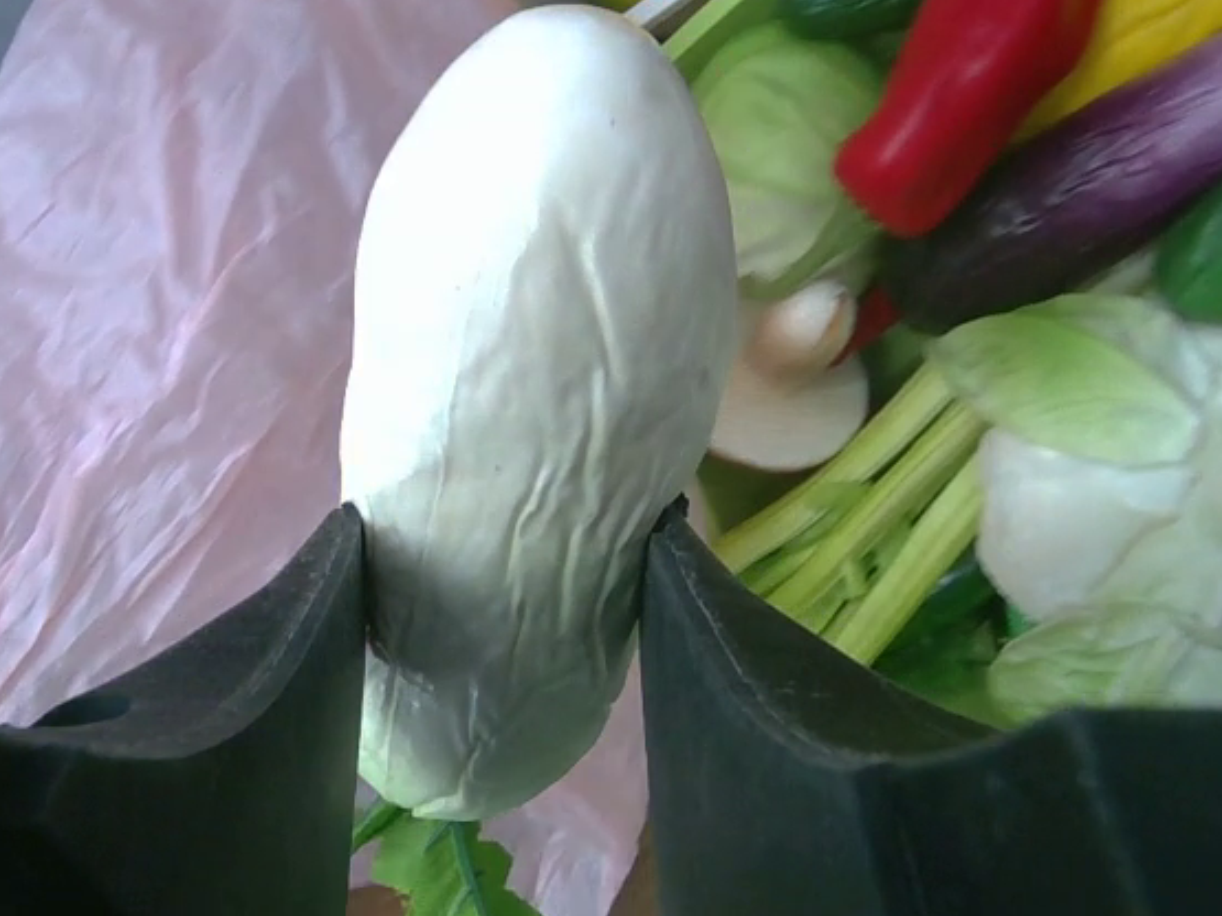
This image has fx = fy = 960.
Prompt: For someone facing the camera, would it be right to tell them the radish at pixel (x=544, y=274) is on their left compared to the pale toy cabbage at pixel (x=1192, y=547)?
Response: no

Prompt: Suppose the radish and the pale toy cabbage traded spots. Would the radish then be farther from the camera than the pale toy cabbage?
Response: yes

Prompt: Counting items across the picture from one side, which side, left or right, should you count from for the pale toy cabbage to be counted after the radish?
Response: left

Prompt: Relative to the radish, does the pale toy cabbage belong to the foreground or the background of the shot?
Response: the background

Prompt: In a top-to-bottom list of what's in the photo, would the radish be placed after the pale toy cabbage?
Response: no

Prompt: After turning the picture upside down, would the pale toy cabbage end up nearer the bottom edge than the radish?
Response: no

